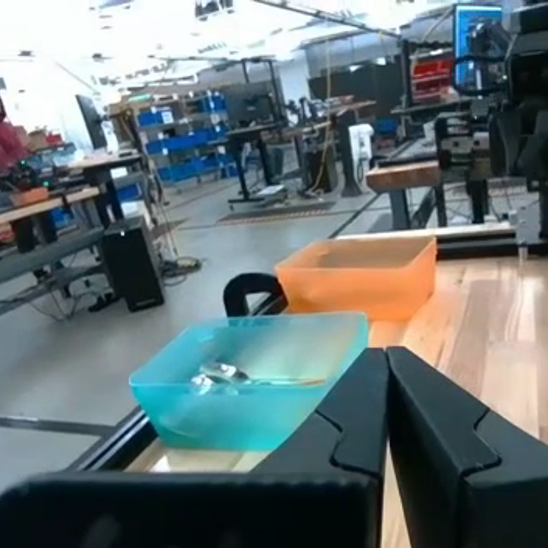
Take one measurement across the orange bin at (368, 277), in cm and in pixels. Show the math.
Physical size ~ 18.9 cm
Opposite edges: (280, 279), (433, 279)
Size in the image = 433 - 280 = 153 px
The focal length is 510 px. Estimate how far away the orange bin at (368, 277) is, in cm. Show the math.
Depth = focal length * physical size / size in the image = 510 * 18.9 / 153 = 63.0 cm
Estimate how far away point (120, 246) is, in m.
3.511
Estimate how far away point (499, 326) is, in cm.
52.8
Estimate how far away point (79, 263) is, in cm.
413.4
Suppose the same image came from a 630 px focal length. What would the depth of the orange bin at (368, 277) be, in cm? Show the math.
Depth = focal length * physical size / size in the image = 630 * 18.9 / 153 = 77.8 cm
